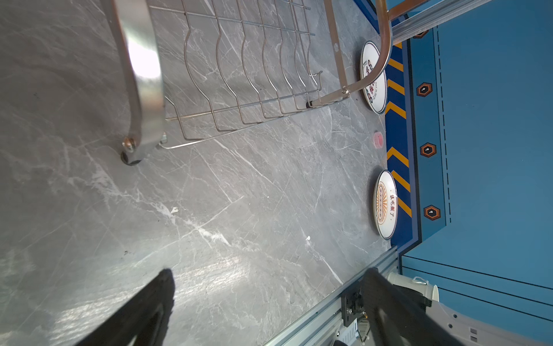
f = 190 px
The alignment correction needed for the dish rack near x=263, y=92 in the gripper's frame is 0.5 cm to the left and 5.2 cm up.
Along the tool axis, the dish rack sits beyond the tool tip by 26.4 cm.
